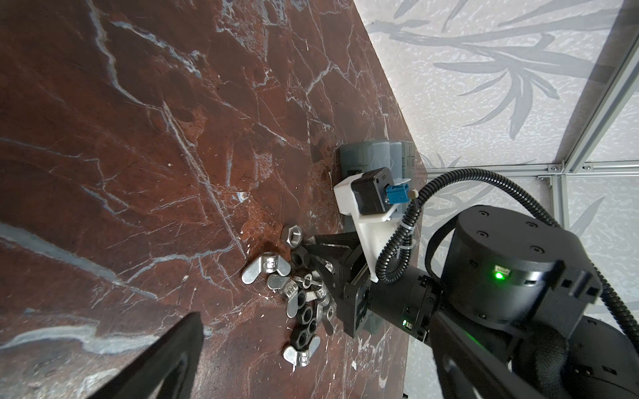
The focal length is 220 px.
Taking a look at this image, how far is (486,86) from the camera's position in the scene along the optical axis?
51.4cm

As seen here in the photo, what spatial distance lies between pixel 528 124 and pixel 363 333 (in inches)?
25.43

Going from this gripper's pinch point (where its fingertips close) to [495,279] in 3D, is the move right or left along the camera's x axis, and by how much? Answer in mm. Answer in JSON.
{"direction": "right", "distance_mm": 109}

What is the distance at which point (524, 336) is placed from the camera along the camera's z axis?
0.494ft

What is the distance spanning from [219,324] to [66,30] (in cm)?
21.6

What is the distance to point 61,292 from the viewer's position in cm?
12.7

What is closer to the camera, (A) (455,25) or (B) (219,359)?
(B) (219,359)

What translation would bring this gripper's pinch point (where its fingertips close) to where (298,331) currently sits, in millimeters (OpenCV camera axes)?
(-25, 103, 185)

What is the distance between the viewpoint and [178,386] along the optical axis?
79mm

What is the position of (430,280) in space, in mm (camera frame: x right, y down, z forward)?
(101, 69, 202)

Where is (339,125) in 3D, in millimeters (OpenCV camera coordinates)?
(34, -108, 354)

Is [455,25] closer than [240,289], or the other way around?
[240,289]

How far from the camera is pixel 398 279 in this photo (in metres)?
0.204

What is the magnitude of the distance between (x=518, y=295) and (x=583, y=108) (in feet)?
2.133

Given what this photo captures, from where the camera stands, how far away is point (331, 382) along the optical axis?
0.360 meters

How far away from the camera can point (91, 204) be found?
13.5 centimetres

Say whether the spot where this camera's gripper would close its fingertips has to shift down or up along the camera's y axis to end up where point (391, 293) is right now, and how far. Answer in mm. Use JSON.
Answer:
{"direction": "down", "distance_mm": 30}

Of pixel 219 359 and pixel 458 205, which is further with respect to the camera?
pixel 458 205

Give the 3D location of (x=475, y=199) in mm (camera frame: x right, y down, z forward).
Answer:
(559, 4, 798)

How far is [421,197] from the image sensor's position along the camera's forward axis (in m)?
0.171

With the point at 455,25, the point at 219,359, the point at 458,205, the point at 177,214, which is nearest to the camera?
the point at 177,214

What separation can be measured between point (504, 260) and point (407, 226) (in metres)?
0.062

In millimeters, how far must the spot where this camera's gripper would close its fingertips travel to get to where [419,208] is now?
119

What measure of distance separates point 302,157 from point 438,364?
0.237 metres

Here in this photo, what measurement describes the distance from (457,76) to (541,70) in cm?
14.6

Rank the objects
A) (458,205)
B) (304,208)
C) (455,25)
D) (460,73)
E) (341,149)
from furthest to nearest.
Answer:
(458,205), (460,73), (455,25), (341,149), (304,208)

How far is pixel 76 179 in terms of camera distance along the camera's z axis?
130 mm
